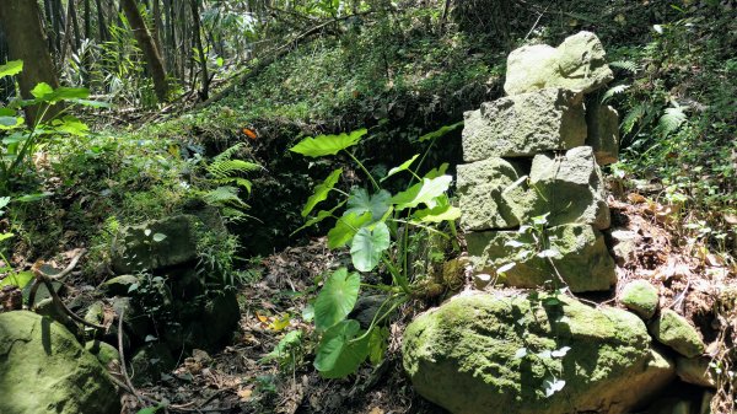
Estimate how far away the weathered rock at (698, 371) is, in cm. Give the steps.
Opposite edges: (676, 371), (711, 371)
True size ≈ 16.6 cm
Size in pixels = 711 − 676 = 35 px
Focal length ≈ 560 px
Depth = focal length × true size ÷ size in pixels = 560 × 16.6 ÷ 35 = 265.6 cm
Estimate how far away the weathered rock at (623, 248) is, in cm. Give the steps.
Opposite edges: (624, 229), (624, 266)
True size ≈ 20.5 cm
Size in pixels = 266 − 229 = 37 px
Depth = focal length × true size ÷ size in pixels = 560 × 20.5 ÷ 37 = 310.3 cm
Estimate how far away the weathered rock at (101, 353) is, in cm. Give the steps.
Opposite edges: (91, 340), (116, 363)
True size ≈ 19.6 cm
Size in pixels = √((116 − 91)² + (363 − 340)²) = 34 px
Depth = focal length × true size ÷ size in pixels = 560 × 19.6 ÷ 34 = 322.8 cm
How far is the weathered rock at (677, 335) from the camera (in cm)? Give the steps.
Opposite edges: (653, 321), (704, 352)
True size ≈ 28.6 cm
Size in pixels = √((704 − 653)² + (352 − 321)²) = 60 px
Depth = focal length × true size ÷ size in pixels = 560 × 28.6 ÷ 60 = 266.9 cm
